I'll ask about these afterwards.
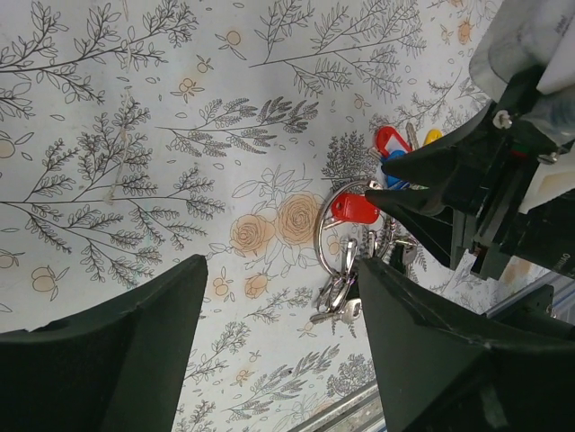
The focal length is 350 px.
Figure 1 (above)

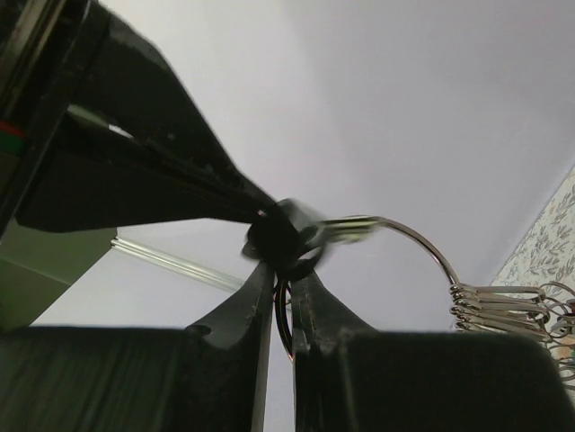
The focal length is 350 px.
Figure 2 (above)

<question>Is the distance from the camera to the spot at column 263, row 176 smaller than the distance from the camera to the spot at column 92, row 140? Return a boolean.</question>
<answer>false</answer>
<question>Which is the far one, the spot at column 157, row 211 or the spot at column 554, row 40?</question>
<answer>the spot at column 554, row 40</answer>
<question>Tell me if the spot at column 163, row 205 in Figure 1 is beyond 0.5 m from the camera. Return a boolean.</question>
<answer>false</answer>
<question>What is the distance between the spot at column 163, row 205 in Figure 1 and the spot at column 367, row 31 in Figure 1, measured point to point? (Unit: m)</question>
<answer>0.196 m</answer>
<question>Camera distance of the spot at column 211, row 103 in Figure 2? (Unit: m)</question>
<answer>0.705 m</answer>
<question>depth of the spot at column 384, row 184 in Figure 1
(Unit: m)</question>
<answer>0.300 m</answer>
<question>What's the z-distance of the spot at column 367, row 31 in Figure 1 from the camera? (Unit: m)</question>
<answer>0.260 m</answer>
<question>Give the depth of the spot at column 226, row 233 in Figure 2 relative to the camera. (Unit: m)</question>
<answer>0.864 m</answer>
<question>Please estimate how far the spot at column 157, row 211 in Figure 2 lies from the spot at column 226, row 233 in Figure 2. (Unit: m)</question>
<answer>0.778 m</answer>
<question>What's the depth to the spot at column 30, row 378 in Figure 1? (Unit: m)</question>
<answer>0.051 m</answer>
